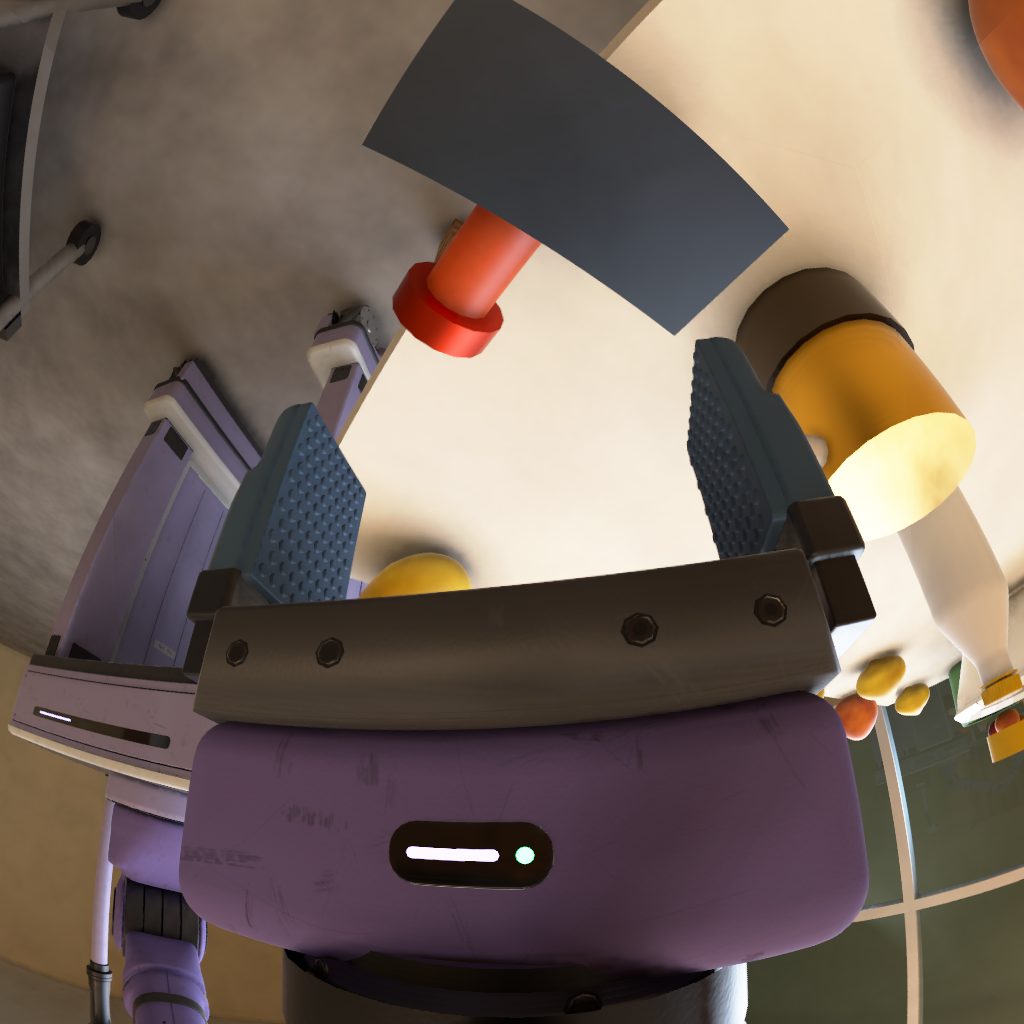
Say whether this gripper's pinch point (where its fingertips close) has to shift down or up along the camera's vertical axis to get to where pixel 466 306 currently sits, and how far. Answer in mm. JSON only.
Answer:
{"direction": "up", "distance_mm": 53}

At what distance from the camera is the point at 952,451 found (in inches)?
6.90

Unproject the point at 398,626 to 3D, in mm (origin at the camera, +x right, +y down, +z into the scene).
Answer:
(-16, 16, 69)

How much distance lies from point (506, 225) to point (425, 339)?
0.052 m

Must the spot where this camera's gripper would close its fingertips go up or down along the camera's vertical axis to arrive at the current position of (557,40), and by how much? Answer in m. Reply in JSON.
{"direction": "up", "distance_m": 0.087}

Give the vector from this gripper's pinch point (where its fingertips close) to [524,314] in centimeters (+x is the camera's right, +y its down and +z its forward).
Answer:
(0.8, -8.5, 13.5)

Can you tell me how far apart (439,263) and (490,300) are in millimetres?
24

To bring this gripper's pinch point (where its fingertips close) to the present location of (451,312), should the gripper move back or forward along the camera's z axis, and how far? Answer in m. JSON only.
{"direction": "forward", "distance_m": 0.048}

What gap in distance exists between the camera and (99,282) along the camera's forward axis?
2.788 feet

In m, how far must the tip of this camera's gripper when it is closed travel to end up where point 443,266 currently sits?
0.082

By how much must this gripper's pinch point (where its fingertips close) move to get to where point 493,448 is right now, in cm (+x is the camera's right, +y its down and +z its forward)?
(-1.2, -2.1, 21.9)

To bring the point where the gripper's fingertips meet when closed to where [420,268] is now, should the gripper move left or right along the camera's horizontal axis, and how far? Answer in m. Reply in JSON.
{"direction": "left", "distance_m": 0.035}

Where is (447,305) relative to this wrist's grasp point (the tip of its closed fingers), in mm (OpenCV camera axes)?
(-23, -53, 48)

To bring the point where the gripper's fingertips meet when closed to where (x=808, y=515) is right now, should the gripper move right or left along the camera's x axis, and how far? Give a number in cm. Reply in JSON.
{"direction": "right", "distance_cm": 4.9}

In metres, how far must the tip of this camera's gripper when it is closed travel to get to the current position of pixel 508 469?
0.236

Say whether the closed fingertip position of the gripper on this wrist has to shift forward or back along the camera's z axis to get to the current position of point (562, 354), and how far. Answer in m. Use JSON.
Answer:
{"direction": "forward", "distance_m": 0.157}

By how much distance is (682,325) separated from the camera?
149mm

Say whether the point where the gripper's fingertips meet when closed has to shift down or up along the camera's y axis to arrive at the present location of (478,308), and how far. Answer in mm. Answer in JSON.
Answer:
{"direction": "up", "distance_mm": 53}

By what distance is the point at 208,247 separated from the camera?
84.4 centimetres
